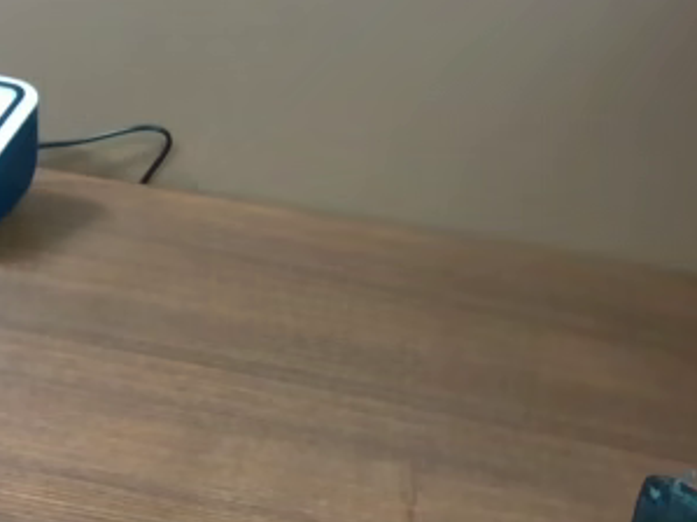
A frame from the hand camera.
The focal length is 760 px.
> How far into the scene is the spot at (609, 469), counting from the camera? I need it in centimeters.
41.6 centimeters
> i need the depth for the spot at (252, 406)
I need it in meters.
0.398 meters
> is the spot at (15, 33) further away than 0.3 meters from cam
yes
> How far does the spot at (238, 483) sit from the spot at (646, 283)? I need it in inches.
16.6 inches
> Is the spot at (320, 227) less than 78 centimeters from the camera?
yes
